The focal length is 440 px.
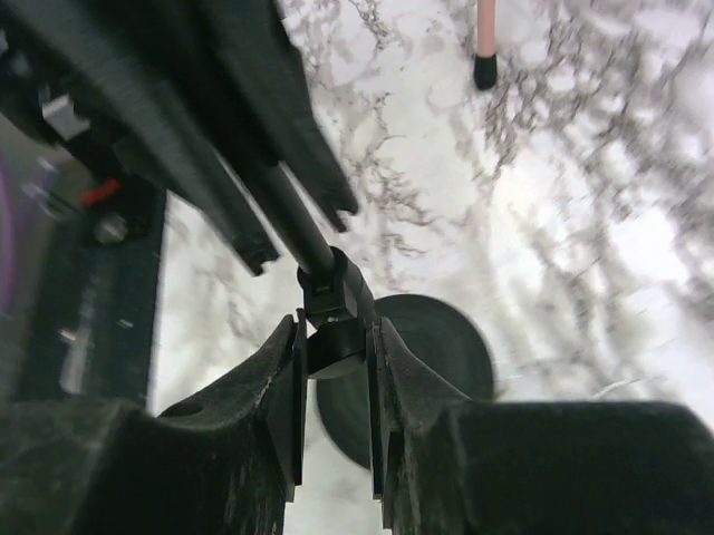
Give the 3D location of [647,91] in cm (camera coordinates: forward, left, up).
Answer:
(33.0, -21.9, 13.7)

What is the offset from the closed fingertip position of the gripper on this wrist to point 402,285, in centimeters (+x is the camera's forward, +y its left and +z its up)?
(16.0, -3.5, 0.9)

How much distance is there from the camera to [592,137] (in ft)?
1.064

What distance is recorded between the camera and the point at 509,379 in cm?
26.4

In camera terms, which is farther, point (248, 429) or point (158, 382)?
point (158, 382)

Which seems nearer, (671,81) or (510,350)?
(510,350)

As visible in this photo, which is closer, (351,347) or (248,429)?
(248,429)

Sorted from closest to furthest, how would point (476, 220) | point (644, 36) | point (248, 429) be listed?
1. point (248, 429)
2. point (476, 220)
3. point (644, 36)

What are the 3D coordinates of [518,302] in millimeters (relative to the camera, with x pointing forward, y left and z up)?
(283, -102, -21)

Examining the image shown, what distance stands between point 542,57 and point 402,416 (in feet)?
1.295

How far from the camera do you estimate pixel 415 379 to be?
0.296 feet

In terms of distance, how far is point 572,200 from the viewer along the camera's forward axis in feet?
1.003

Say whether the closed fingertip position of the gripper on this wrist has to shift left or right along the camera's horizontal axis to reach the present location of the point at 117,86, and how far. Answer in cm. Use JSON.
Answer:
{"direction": "left", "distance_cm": 3.8}

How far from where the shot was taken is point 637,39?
355mm

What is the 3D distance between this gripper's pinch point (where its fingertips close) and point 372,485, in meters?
0.152

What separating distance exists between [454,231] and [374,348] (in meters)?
0.221

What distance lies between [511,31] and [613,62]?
9.4cm

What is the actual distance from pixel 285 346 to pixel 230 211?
0.044 meters

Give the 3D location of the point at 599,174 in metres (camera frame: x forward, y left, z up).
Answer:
(0.309, -0.170, 0.069)

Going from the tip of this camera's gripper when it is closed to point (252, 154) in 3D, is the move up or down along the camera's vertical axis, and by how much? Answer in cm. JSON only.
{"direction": "up", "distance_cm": 4.6}

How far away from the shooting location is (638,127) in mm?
318

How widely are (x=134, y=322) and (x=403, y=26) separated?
1.230ft

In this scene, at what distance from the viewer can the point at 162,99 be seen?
80mm

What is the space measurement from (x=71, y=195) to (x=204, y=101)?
443mm

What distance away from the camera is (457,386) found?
258mm

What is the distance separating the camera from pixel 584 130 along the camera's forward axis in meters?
0.329

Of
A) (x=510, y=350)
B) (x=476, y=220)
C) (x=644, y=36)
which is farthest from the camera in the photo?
(x=644, y=36)
